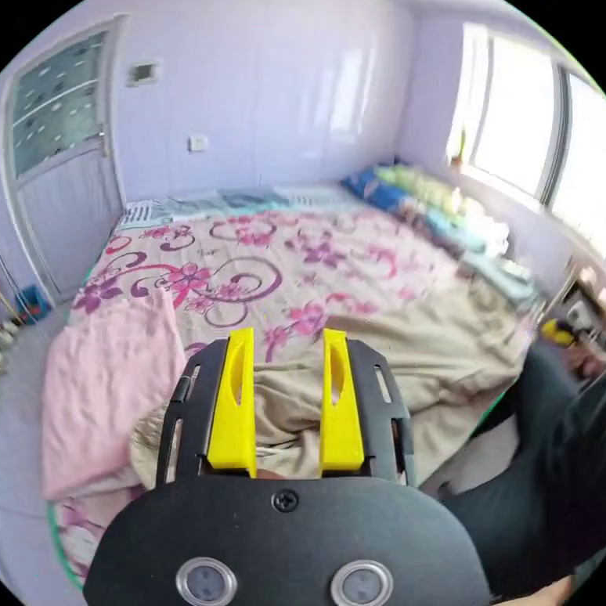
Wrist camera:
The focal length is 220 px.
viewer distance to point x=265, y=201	108 cm
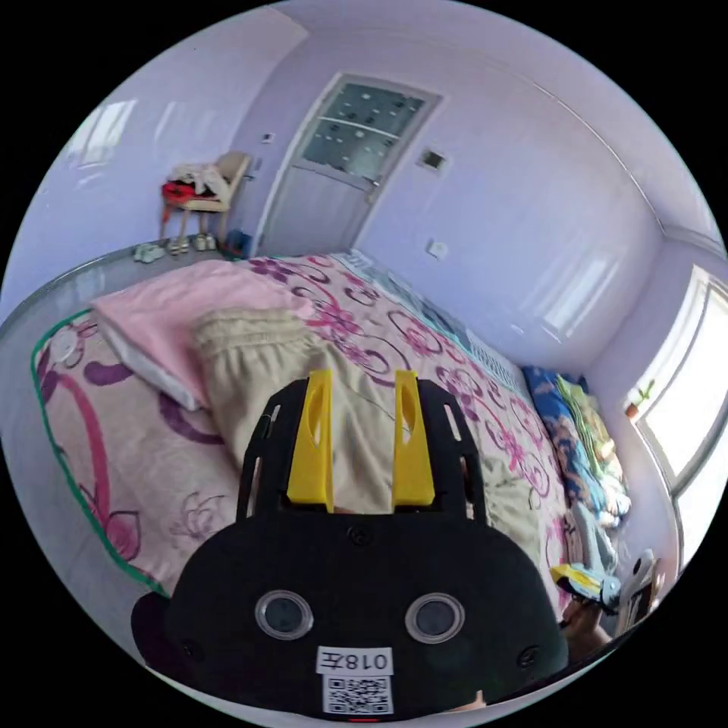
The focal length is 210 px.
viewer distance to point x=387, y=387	45 cm
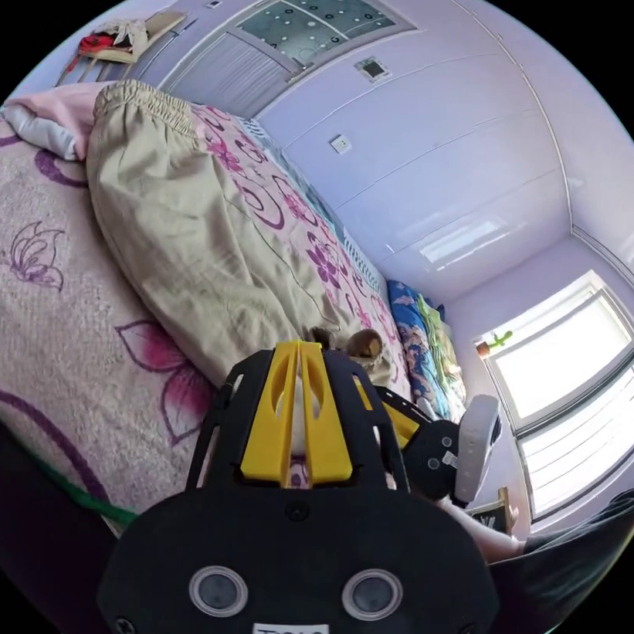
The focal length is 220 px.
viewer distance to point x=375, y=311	96 cm
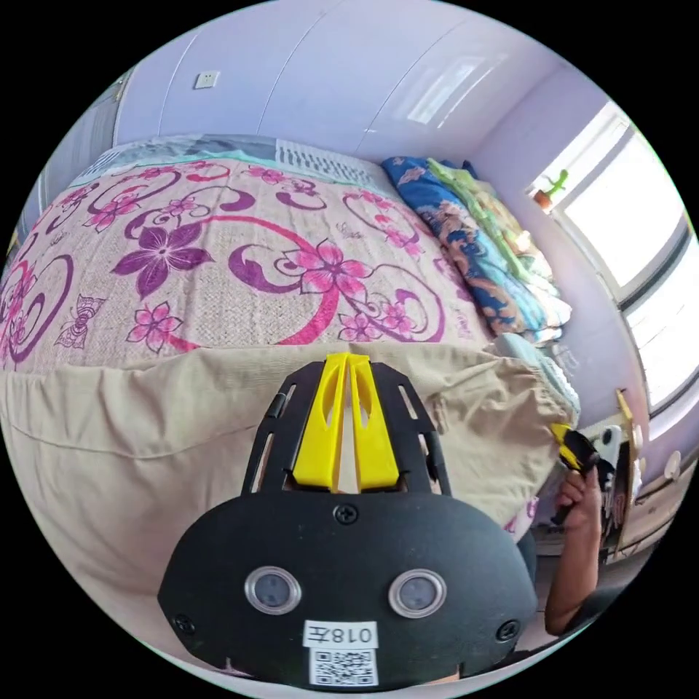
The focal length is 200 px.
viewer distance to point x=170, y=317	17 cm
